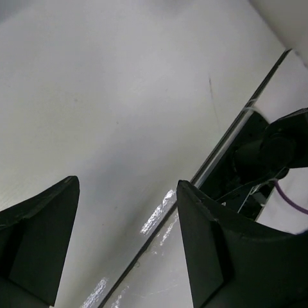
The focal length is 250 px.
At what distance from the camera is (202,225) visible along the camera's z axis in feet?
0.31

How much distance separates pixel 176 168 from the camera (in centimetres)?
37.2

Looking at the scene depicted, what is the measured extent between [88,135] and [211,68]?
250 millimetres

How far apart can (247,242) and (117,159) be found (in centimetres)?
28.6

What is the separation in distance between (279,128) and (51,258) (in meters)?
0.30

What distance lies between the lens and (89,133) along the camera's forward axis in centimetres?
32.5

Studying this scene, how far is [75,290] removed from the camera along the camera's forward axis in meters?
0.28

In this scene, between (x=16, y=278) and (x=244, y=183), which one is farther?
(x=244, y=183)

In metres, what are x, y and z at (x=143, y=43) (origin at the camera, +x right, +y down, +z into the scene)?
(-0.016, -0.171, 0.390)

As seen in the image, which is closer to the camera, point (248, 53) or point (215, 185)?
point (215, 185)

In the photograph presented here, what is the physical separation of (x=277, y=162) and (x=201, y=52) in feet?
0.75

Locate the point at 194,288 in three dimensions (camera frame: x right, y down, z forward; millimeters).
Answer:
(17, 57, 108)

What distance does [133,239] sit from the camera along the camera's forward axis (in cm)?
32.4

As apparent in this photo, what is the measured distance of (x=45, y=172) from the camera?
0.29 meters

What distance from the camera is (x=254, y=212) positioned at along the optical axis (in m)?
0.42

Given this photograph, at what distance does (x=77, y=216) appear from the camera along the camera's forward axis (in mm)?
298

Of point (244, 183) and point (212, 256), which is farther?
point (244, 183)
